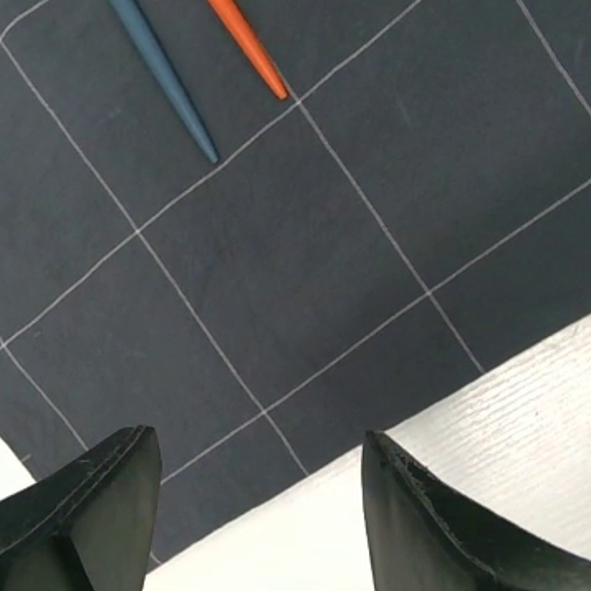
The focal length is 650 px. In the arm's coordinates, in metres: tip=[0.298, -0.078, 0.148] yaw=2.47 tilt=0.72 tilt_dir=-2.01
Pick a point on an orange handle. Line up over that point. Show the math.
Orange handle: pixel (230, 14)
Going straight down, the gripper lands at: (330, 346)
Gap right in the picture ≈ -0.042 m
Gap up in the picture ≈ 0.134 m
Picture right, in the arm's axes = (cos(yaw), sin(yaw)) = (cos(2.47), sin(2.47)) = (-0.783, 0.622)
Picture up, in the arm's axes = (-sin(yaw), cos(yaw)) = (-0.622, -0.783)
Move = gap right * picture right + gap up * picture up = -0.042 * (-0.783, 0.622) + 0.134 * (-0.622, -0.783) = (-0.050, -0.131) m
Goal = tip + move = (0.298, -0.078) + (-0.050, -0.131) = (0.248, -0.209) m
Distance to move = sqrt((-0.050)^2 + (-0.131)^2) = 0.140 m
Lined up before the move (within 0.02 m)? 0.140 >= 0.02, so no
